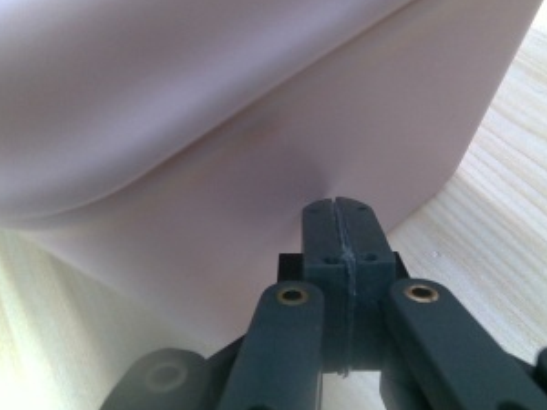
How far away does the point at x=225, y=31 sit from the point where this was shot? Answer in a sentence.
The point at x=225, y=31 sits about 2.3 in away.
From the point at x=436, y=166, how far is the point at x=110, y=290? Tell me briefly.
About 6.2 in, straight-line.
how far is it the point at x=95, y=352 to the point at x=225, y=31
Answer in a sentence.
I'd say 6.4 in.
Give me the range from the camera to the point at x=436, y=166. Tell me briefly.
Around 6.5 in.
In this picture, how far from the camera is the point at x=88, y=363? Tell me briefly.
About 6.8 in from the camera.
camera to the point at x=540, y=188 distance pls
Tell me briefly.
Around 7.2 in.
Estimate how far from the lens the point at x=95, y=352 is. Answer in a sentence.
It's roughly 6.9 in from the lens.
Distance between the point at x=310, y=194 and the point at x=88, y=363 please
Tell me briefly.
Best guess: 5.3 in.
